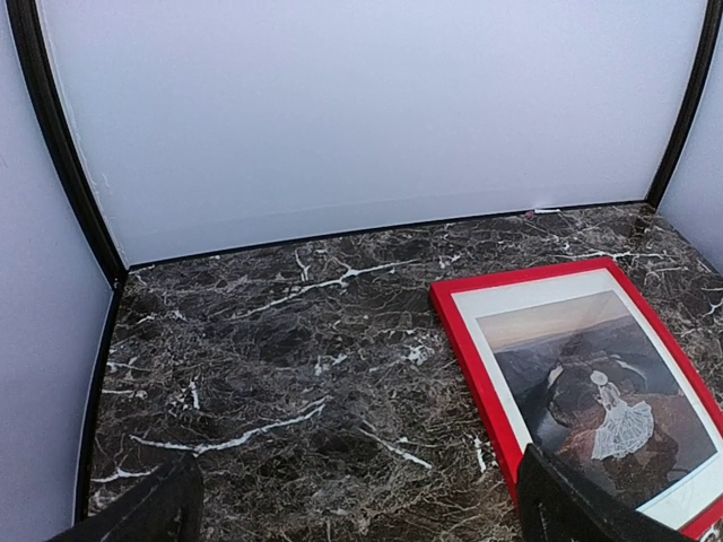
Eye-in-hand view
the surface at (192, 146) vs the surface at (76, 429), which is further away
Answer: surface at (192, 146)
Please tell me whether the surface at (322, 212) or the surface at (462, 422) is farther from the camera.
Answer: surface at (322, 212)
does the surface at (408, 381) sit further than 100cm away from the lens
Reply YES or NO.
Answer: NO
how far is it the surface at (192, 146) to the surface at (626, 496)
In centimetres, please. Round it. Leave out the unit.
Answer: 69
I'm wondering how far the surface at (76, 429) is from the surface at (462, 422). In centimetres, please. Round it. Leave out the unit.
Answer: 47
